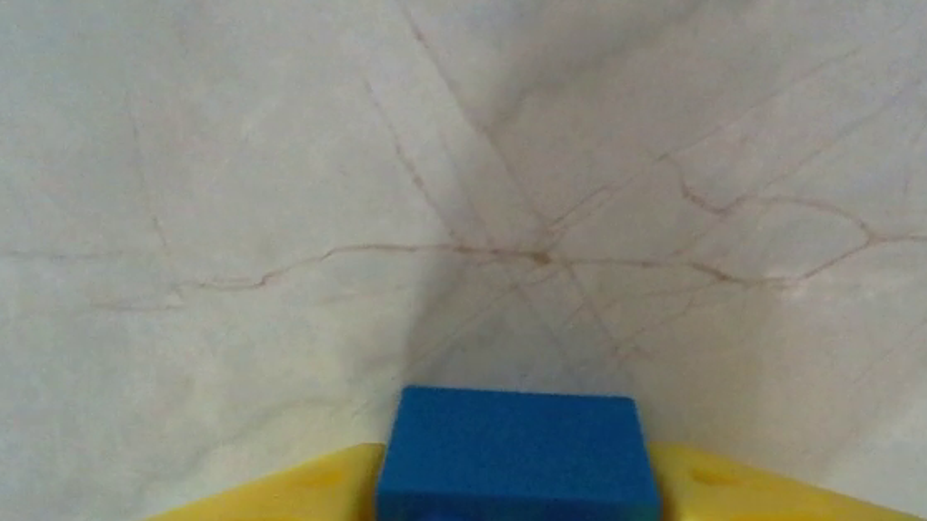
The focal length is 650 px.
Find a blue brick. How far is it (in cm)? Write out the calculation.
Location: (519, 503)
Edges: (375, 506), (659, 506)
Apparent span = 659 - 375 = 284 px
Real span ≈ 3.2 cm
Depth = focal length × real span / apparent span = 650 × 3.2 / 284 = 7.3 cm
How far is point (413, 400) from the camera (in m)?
0.085
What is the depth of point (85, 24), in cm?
7.1
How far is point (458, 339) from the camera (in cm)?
8.5
